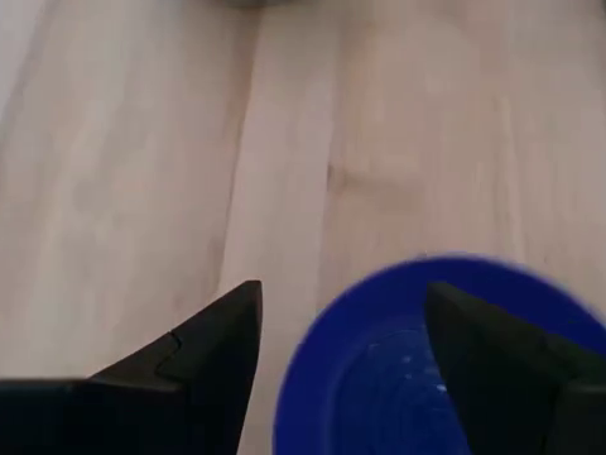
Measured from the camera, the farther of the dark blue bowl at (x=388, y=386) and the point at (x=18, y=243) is the point at (x=18, y=243).
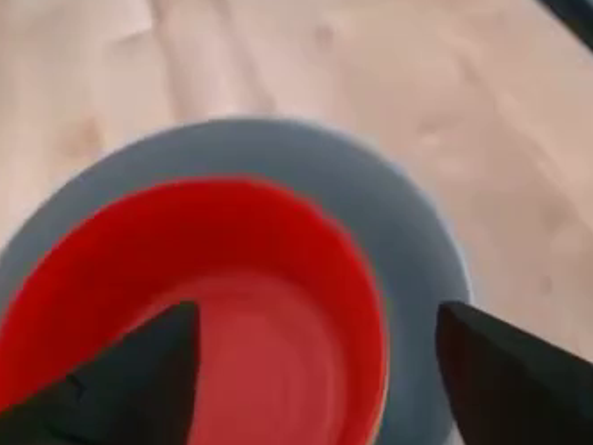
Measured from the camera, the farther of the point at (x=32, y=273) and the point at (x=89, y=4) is the point at (x=89, y=4).
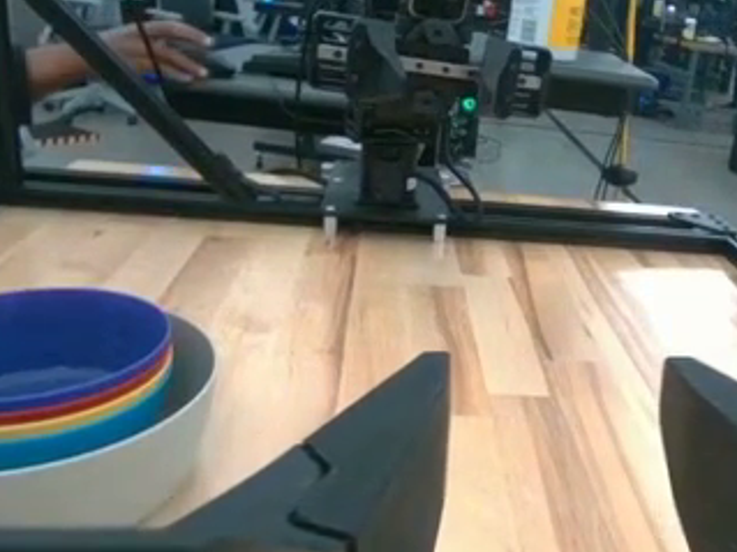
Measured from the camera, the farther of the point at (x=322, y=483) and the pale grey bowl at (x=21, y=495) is the pale grey bowl at (x=21, y=495).
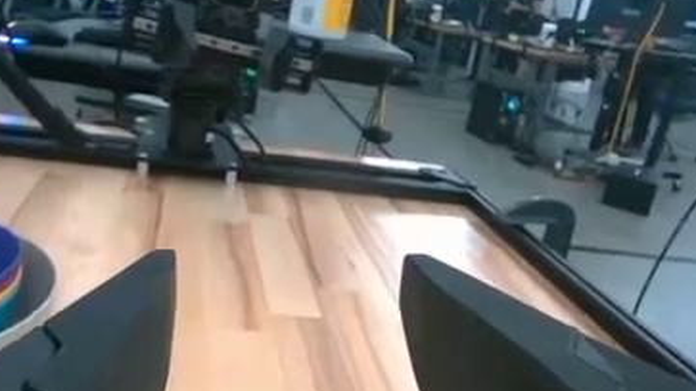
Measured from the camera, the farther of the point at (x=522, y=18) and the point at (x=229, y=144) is the point at (x=522, y=18).
